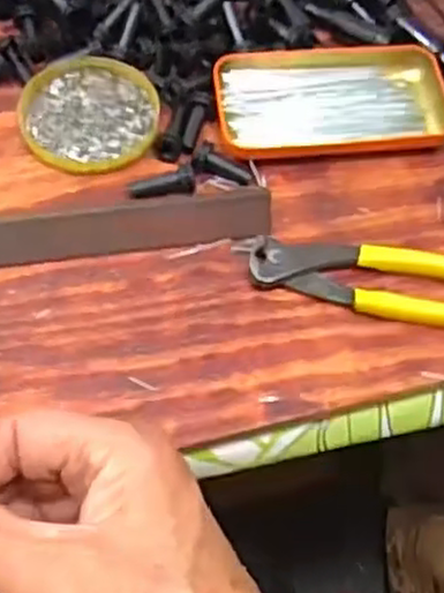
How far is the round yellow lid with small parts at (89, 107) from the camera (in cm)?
49.9
